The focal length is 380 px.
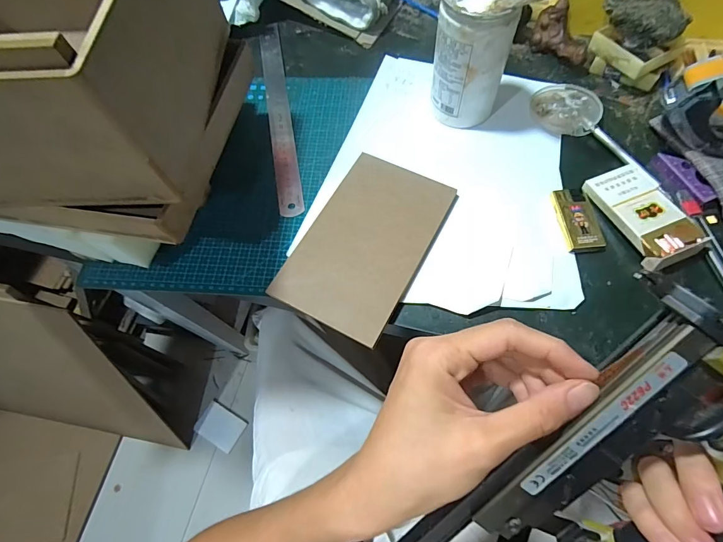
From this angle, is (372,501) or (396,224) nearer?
(372,501)

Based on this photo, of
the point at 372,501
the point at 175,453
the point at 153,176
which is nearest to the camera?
the point at 372,501

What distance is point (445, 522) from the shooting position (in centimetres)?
21.8

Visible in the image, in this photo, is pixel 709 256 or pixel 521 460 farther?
pixel 709 256

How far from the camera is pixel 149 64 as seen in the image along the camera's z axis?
0.837ft

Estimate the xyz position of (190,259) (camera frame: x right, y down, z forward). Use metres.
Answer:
(-0.172, -0.011, 0.385)

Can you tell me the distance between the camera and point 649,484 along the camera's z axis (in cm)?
20.2

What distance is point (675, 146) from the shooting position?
389 millimetres

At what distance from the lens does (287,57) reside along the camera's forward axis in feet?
1.672

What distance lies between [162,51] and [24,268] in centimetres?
103.2

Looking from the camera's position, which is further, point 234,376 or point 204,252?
point 234,376

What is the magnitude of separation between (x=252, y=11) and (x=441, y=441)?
0.569m

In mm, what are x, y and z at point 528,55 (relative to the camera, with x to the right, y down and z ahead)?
(218, -281, 479)

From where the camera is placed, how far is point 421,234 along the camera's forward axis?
14.62 inches

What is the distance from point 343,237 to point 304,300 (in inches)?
2.87

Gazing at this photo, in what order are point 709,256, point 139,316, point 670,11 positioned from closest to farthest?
point 709,256 < point 670,11 < point 139,316

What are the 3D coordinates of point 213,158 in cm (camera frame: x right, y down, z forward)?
(-12.9, -9.8, 33.2)

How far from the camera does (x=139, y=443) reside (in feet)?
3.471

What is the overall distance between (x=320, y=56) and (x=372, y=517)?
0.525 m

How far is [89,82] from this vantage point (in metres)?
0.199

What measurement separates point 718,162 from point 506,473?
394mm

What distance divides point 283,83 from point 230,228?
0.717 ft

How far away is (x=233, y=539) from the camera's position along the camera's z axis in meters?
0.262
